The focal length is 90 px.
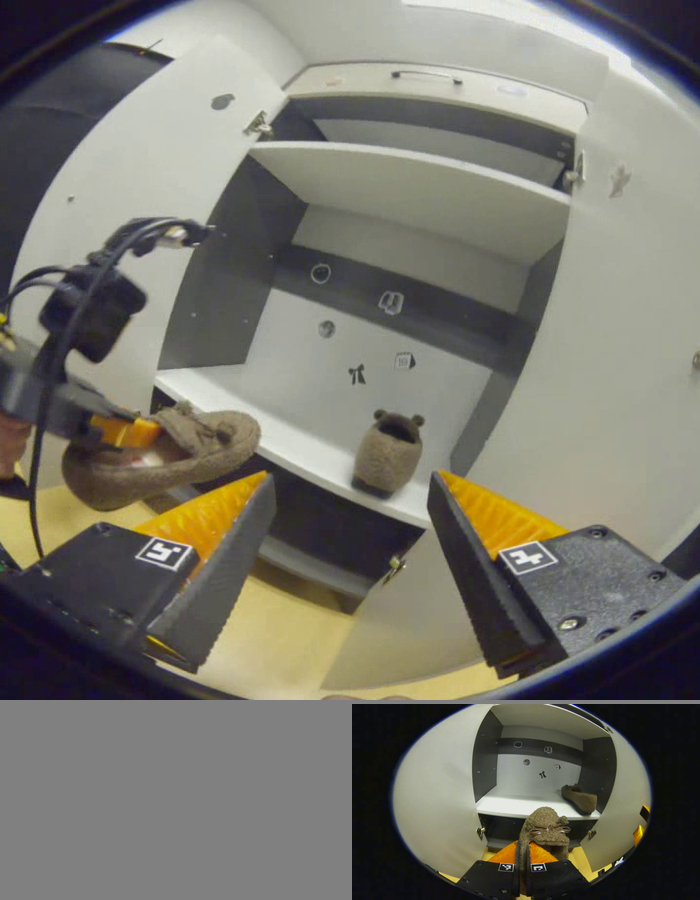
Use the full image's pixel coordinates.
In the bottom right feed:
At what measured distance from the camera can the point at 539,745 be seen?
0.345 meters

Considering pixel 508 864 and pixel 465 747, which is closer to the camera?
pixel 508 864

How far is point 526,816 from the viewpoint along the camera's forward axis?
0.242 metres

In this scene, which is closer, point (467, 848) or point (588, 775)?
point (467, 848)

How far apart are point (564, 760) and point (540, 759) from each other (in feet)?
0.420

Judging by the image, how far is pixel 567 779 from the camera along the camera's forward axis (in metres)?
0.434

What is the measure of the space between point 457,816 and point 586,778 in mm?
558

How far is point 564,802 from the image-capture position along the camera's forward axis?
336 millimetres

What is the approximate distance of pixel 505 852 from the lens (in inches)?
3.86

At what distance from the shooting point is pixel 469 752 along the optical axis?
0.476 ft

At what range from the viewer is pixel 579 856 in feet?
1.091

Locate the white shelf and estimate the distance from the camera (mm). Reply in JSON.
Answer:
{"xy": [515, 806], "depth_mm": 283}

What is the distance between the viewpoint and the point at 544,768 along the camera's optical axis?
1.337ft

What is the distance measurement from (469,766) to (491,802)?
15.5cm

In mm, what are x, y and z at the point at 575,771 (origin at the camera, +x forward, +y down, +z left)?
(406, -201, -283)

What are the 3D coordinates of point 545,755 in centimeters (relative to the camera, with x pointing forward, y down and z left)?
(37.2, -26.9, -10.2)

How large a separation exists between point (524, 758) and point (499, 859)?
1.461 feet

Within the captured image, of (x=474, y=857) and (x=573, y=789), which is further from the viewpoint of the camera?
(x=573, y=789)
